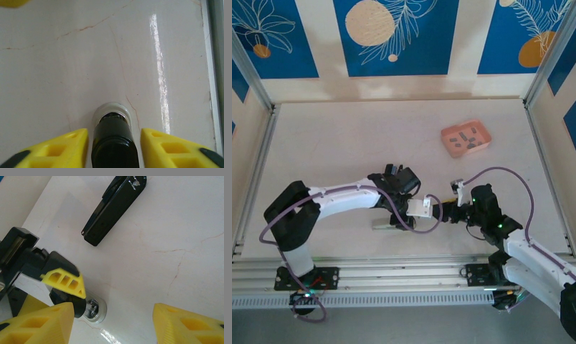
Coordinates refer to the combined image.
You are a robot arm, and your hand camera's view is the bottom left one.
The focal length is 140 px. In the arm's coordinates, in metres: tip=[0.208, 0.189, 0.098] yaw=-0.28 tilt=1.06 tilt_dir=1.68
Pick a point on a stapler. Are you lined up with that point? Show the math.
Stapler: at (115, 207)
Spot straight below the gripper: (154, 318)
Error right in the picture ≈ -0.038 m
Error up in the picture ≈ 0.180 m
Picture right, in the arm's axes = (cos(yaw), sin(yaw)) = (cos(-0.28), sin(-0.28)) = (0.961, -0.276)
Picture up, in the arm's axes = (-sin(yaw), cos(yaw)) = (0.276, 0.961)
Move = error right * picture right + error up * picture up = -0.038 * (0.961, -0.276) + 0.180 * (0.276, 0.961) = (0.013, 0.183) m
Target = tip + move = (0.208, 0.189) + (0.013, 0.183) = (0.221, 0.372) m
Distance to move = sqrt(0.013^2 + 0.183^2) = 0.183 m
Lined up (within 0.02 m)? 0.183 >= 0.02, so no
